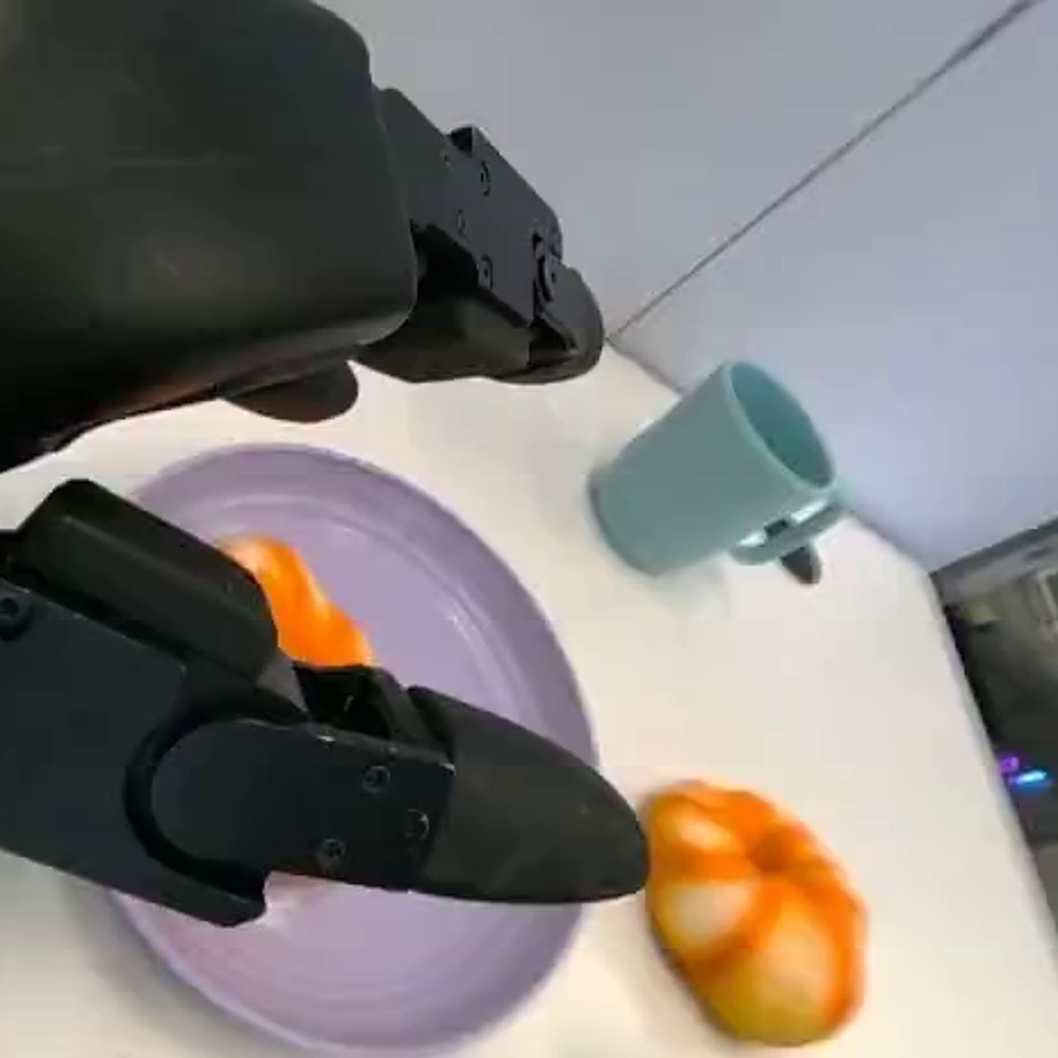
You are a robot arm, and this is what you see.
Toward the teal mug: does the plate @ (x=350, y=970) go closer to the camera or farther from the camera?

farther

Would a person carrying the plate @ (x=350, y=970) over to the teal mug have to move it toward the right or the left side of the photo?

right

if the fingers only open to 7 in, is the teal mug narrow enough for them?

yes

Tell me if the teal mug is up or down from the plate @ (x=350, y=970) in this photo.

up

